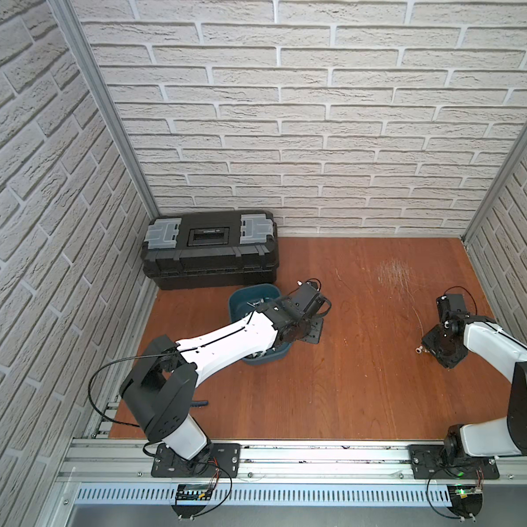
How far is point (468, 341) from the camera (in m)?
0.64
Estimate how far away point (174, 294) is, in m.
1.06
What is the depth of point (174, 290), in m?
1.07
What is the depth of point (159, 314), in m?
1.02
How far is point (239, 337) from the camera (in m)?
0.53
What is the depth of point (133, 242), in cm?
105.2
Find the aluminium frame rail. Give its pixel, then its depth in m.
(265, 461), 0.769 m
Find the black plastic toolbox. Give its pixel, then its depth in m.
(205, 249), 0.948 m
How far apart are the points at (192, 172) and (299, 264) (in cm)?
47.6
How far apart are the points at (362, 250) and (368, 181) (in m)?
0.25
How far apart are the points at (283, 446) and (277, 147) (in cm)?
84.2
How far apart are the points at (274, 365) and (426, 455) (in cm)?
43.7
